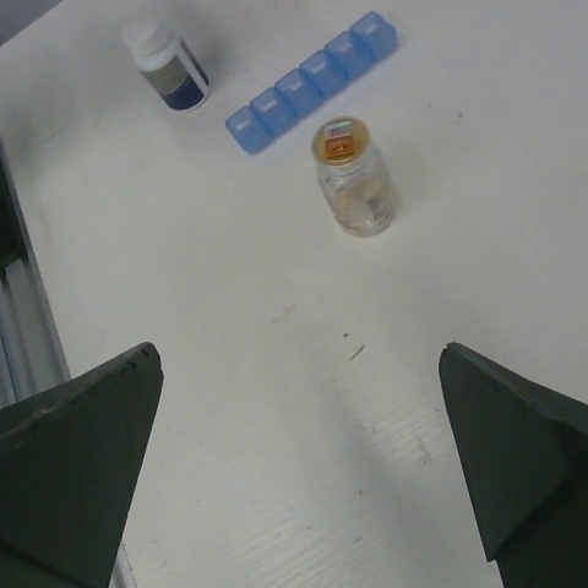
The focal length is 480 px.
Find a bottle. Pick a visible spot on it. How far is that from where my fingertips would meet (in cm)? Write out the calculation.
Where the fingertips would meet: pixel (301, 354), depth ≈ 14.9 cm
Bottle: pixel (163, 58), depth ≈ 42.7 cm
Forward = object depth − fingertip depth = 42.7 − 14.9 = 27.8 cm
Right of the fingertips ≈ -12.7 cm
Down from the fingertips ≈ -23.4 cm
Total distance = √(forward² + right² + down²) = √(27.8² + (-12.7)² + (-23.4)²) = 38.5 cm
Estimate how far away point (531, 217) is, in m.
0.35
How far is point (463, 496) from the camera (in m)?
0.31
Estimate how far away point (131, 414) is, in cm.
12.4
